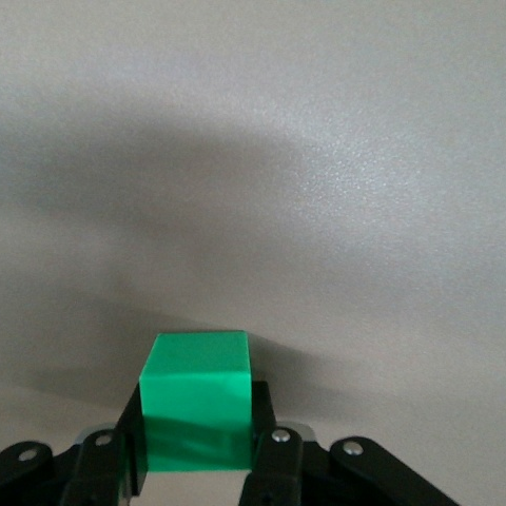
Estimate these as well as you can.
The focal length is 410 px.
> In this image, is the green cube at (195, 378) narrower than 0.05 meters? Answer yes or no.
yes
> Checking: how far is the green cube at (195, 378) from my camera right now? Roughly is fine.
13 centimeters
